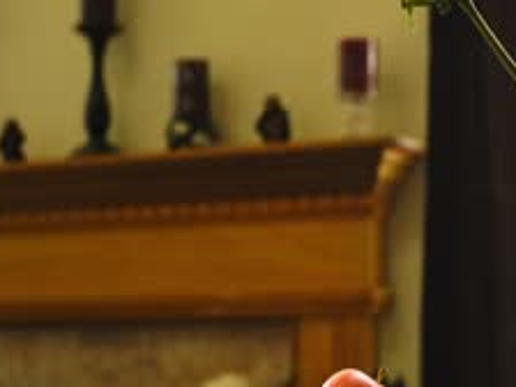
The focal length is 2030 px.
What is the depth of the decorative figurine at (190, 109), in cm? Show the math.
Edges: (181, 58), (194, 146)
True span ~ 19.1 cm
Span in pixels = sqrt((194 - 181)**2 + (146 - 58)**2) = 89 px
Distance = focal length * true span / span in pixels = 2030 * 19.1 / 89 = 435.7 cm
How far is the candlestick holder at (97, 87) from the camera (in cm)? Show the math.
Edges: (95, 32), (95, 155)
True span ~ 27.4 cm
Span in pixels = 155 - 32 = 123 px
Distance = focal length * true span / span in pixels = 2030 * 27.4 / 123 = 452.2 cm
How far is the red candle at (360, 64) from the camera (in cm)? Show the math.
Edges: (357, 35), (357, 99)
True span ~ 12.8 cm
Span in pixels = 99 - 35 = 64 px
Distance = focal length * true span / span in pixels = 2030 * 12.8 / 64 = 406.0 cm
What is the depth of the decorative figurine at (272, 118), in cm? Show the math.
Edges: (272, 93), (272, 143)
True span ~ 10.3 cm
Span in pixels = 143 - 93 = 50 px
Distance = focal length * true span / span in pixels = 2030 * 10.3 / 50 = 418.2 cm
